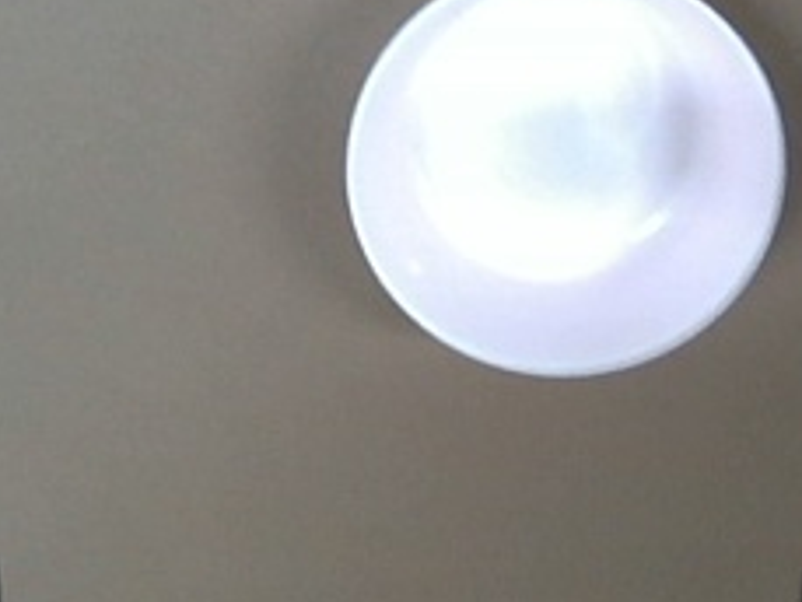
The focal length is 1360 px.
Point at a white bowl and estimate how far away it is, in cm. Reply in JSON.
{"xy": [565, 162], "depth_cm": 41.0}
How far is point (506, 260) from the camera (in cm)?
40.7
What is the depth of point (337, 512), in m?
0.441
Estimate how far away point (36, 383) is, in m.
0.429
